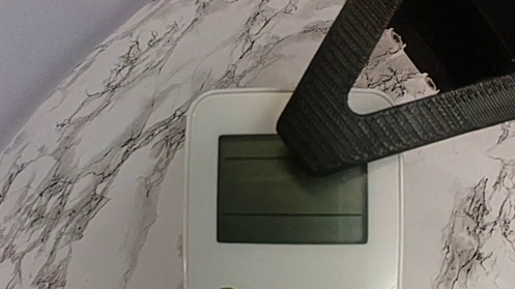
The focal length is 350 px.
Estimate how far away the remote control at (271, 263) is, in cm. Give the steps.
Real size ≈ 5.2 cm
Edges: (184, 263), (400, 263)
Size in pixels = 400 − 184 = 216 px
Distance = focal length × real size / size in pixels = 350 × 5.2 / 216 = 8.4 cm
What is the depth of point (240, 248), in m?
0.082
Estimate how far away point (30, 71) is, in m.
0.361
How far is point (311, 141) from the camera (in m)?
0.078
